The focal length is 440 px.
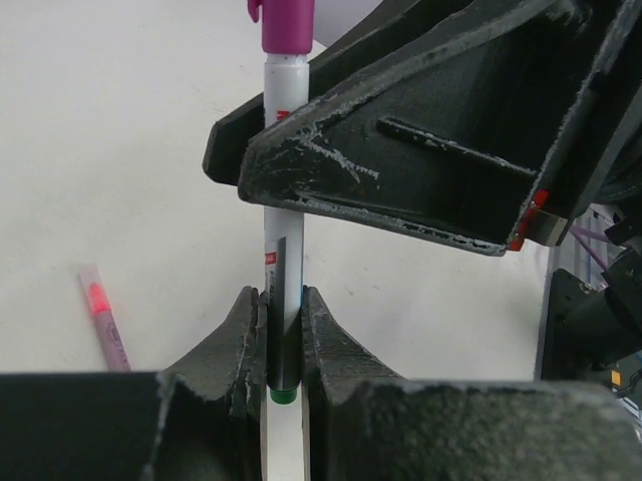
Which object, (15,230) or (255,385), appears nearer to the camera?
(255,385)

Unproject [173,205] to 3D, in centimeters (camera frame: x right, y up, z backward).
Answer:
(-12.8, 3.0, -37.0)

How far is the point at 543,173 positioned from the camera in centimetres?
12.5

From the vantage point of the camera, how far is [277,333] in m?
0.122

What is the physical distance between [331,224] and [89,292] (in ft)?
0.754

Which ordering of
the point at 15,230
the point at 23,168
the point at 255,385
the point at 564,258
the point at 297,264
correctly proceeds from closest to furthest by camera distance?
the point at 255,385 < the point at 297,264 < the point at 15,230 < the point at 23,168 < the point at 564,258

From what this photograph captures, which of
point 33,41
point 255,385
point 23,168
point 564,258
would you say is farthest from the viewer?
point 564,258

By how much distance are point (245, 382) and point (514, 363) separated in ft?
1.328

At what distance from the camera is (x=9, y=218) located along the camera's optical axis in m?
0.302

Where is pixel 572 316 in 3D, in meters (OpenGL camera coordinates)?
(0.259, -0.078, -0.463)

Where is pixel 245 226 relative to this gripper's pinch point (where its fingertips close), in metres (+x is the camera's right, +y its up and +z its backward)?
(-0.057, 0.032, -0.240)

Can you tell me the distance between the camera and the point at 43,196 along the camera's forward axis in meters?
0.324

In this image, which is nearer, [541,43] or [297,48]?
[297,48]

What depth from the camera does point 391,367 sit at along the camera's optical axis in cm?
35.9

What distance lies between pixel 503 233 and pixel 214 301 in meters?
0.248

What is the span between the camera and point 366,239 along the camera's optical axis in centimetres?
44.3

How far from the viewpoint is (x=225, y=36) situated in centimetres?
58.4

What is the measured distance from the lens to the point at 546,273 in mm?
538

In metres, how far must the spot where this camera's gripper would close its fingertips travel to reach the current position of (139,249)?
0.223

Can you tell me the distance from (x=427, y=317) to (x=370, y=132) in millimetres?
332

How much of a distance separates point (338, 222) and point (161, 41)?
12.54 inches

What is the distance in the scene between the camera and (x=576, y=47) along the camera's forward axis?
115 millimetres

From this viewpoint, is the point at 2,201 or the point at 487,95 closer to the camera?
the point at 487,95

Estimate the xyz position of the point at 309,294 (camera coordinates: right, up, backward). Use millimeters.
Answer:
(-4, -17, -138)

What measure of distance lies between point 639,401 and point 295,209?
0.517 m

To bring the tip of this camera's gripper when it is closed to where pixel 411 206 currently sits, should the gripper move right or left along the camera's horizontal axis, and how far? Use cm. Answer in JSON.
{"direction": "right", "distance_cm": 3.6}

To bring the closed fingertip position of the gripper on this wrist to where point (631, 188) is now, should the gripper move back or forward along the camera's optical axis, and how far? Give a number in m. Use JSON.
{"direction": "forward", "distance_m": 0.047}
